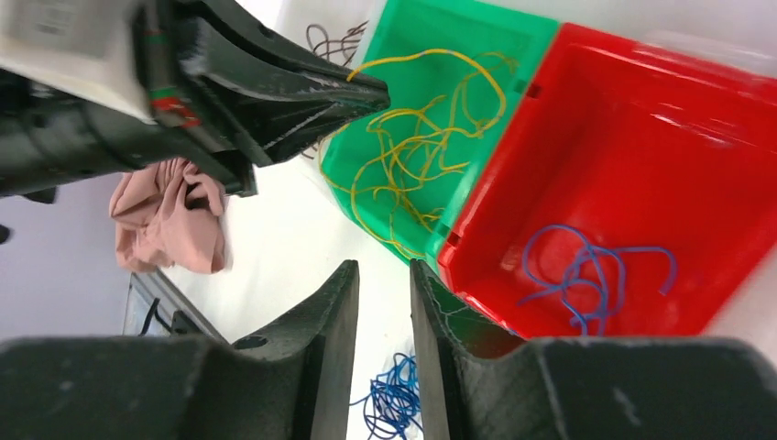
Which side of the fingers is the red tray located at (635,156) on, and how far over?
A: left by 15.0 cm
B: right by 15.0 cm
B: right by 15.0 cm

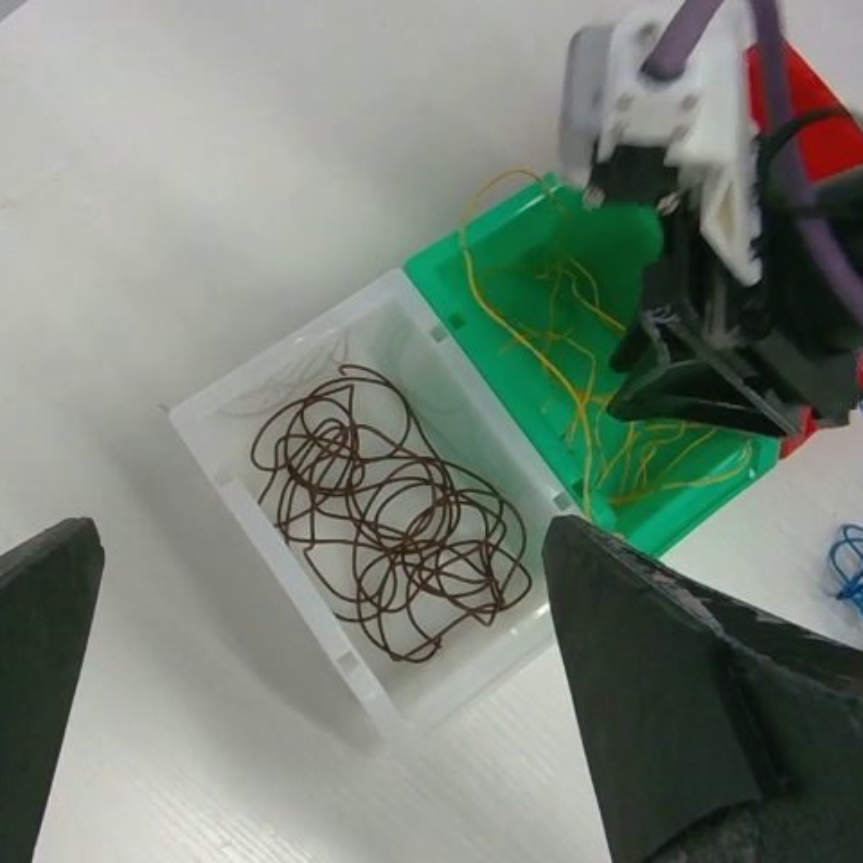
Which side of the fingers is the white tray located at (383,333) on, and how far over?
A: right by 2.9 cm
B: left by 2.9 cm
A: right by 2.9 cm

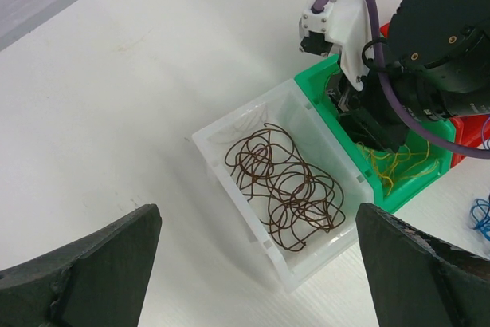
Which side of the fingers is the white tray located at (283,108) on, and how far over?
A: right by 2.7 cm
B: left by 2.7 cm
A: right by 2.7 cm

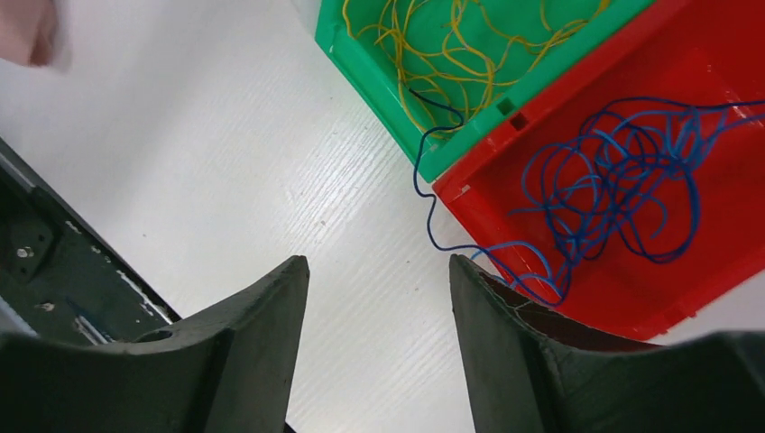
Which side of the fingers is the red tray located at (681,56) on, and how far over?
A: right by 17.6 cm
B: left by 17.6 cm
A: right by 17.6 cm

